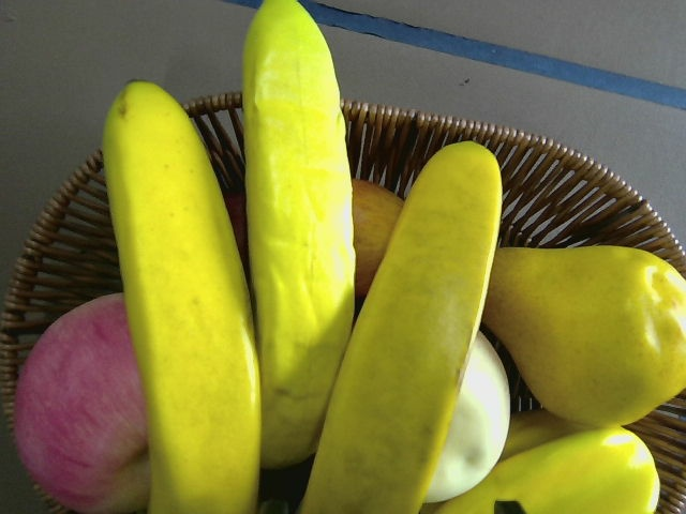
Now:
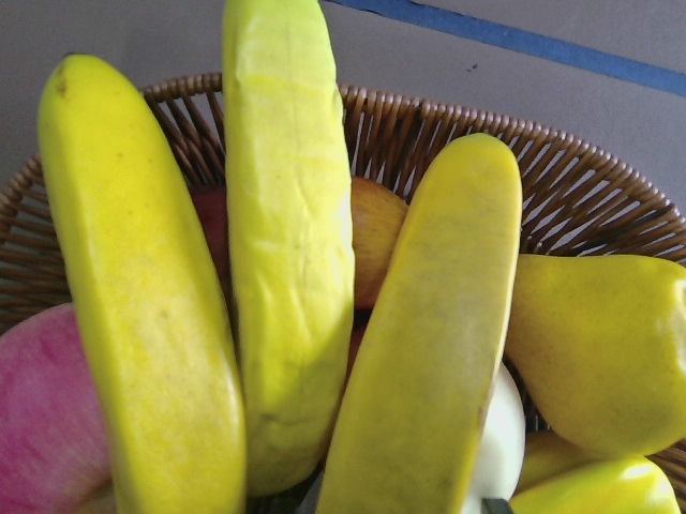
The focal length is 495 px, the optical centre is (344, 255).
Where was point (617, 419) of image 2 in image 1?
[595, 390]
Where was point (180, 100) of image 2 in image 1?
[206, 119]
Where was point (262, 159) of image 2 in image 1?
[277, 167]
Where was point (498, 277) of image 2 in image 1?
[481, 264]
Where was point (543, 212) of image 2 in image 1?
[531, 210]
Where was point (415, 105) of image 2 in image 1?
[411, 116]
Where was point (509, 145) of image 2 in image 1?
[496, 150]
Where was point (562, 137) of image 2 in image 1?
[542, 142]
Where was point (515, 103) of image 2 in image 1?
[504, 112]
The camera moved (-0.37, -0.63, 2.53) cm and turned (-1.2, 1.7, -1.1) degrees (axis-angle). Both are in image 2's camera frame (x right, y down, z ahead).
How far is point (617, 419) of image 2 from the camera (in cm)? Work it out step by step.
In image 1: (595, 390)
Lens distortion: small
With the camera's turn undone = (595, 390) rotated by (1.2, -1.7, 1.1) degrees = (573, 382)
Shift in x = 573 − 617 = -44 px
Pixels from centre = 573 − 344 = 229 px
Depth = (focal length × move right − pixels from centre × move ahead) / shift = (495 × (-0.37) − 229 × 2.53) / (-44) = (-183.15 − 579.37) / (-44) = -762.52 / (-44) = 17.3 cm
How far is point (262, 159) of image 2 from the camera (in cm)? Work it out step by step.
In image 1: (277, 167)
Lens distortion: small
With the camera's turn undone = (277, 167) rotated by (1.2, -1.7, 1.1) degrees = (264, 154)
Shift in y = 154 − 159 = -5 px, too small to triangulate
Depth ≈ 13.8 cm
